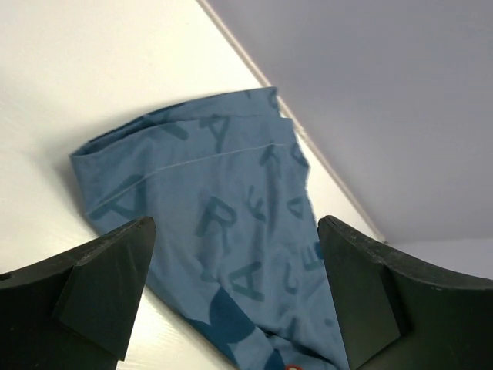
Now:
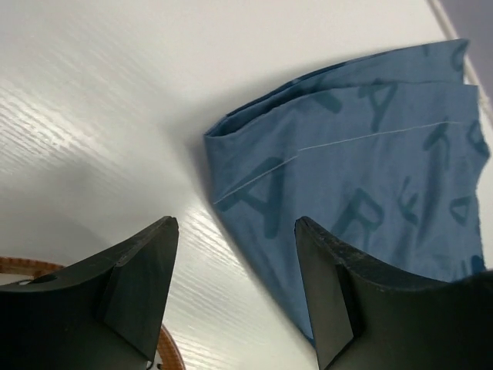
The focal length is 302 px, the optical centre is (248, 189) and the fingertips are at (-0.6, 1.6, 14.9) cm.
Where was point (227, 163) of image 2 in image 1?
[94, 178]
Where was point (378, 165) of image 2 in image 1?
[225, 178]
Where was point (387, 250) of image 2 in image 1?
[244, 242]
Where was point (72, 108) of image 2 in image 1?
out of view
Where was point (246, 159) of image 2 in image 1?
[112, 176]
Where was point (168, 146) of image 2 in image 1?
[36, 168]
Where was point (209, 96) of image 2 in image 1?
[72, 126]
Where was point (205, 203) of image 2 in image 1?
[76, 215]
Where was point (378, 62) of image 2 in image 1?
[212, 102]
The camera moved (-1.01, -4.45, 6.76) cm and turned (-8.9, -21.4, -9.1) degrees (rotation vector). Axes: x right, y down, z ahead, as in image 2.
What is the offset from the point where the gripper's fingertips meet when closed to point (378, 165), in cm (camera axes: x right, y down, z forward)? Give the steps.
Same point in image 1: (225, 178)
Lens distortion: small
Corrected for the turn = (225, 178) rotated by (8.9, 21.4, 9.1) degrees = (347, 134)
Parallax in x = 347 - 378 = -31 px
Pixels from centre = 347 - 248 = 99 px
Depth = (focal length * move right - pixels from centre * move ahead) / parallax = (302 * (-1.01) - 99 * 6.76) / (-31) = (-305.02 - 669.24) / (-31) = -974.26 / (-31) = 31.4 cm
Right of the camera = (x - centre x) * depth / focal length = (378 - 248) * 31.4 / 302 = 13.5 cm
Down from the camera = (y - centre y) * depth / focal length = (165 - 189) * 31.4 / 302 = -2.5 cm
Offset = (right, down, depth) - fingertips = (13.5, -2.5, 31.4) - (-0.6, 1.6, 14.9) = (14.1, -4.1, 16.5) cm
Between the fingers? no
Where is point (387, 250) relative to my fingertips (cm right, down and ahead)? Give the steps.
Same point in image 1: (244, 242)
Lens distortion: small
Corrected for the turn = (244, 242) rotated by (8.9, 21.4, 9.1) degrees = (355, 204)
Parallax in y = 204 - 250 = -46 px
Pixels from centre = 204 - 189 = 15 px
Depth = (focal length * move down - pixels from centre * move ahead) / parallax = (302 * (-4.45) - 15 * 6.76) / (-46) = (-1343.9 - 101.4) / (-46) = -1445.3 / (-46) = 31.4 cm
Right of the camera = (x - centre x) * depth / focal length = (387 - 248) * 31.4 / 302 = 14.5 cm
Down from the camera = (y - centre y) * depth / focal length = (250 - 189) * 31.4 / 302 = 6.3 cm
Offset = (right, down, depth) - fingertips = (14.5, 6.3, 31.4) - (-0.6, 1.6, 14.9) = (15.1, 4.7, 16.5) cm
Between the fingers? no
